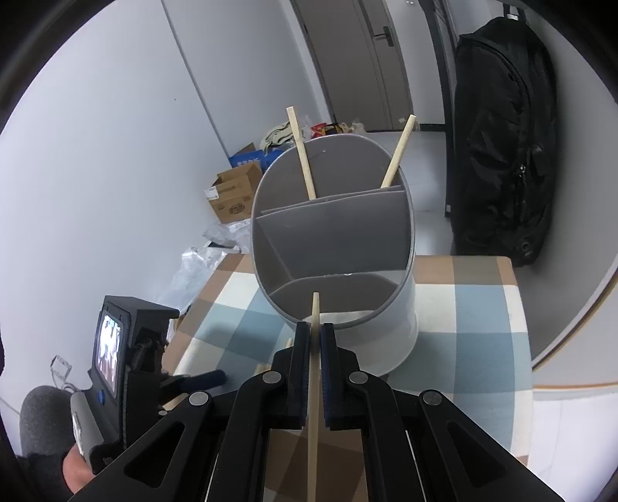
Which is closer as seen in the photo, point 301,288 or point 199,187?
point 301,288

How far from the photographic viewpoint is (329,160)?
167 millimetres

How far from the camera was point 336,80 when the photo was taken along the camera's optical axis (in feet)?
5.896

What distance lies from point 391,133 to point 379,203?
2.281m

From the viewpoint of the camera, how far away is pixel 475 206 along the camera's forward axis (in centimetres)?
29.7

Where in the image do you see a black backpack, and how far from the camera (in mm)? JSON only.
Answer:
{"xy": [502, 154], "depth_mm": 204}

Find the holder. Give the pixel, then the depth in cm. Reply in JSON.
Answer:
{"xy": [336, 231], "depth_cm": 16.7}

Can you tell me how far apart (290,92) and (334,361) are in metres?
2.164

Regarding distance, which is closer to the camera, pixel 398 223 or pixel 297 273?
pixel 398 223

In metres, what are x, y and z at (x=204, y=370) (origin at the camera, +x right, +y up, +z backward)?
(-0.137, -0.126, -0.250)

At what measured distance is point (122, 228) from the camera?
2.393ft

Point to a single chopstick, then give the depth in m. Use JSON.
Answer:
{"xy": [315, 309], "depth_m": 0.134}

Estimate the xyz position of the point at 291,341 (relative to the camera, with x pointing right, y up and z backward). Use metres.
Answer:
(-0.026, -0.080, -0.251)

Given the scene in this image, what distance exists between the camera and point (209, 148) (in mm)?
1070

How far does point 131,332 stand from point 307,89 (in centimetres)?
246.7

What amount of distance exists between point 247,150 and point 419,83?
65.19 inches

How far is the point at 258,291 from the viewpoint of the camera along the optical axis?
324mm

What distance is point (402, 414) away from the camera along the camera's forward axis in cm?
6.0

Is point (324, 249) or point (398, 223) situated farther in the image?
point (324, 249)

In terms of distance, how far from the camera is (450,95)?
1.764 ft
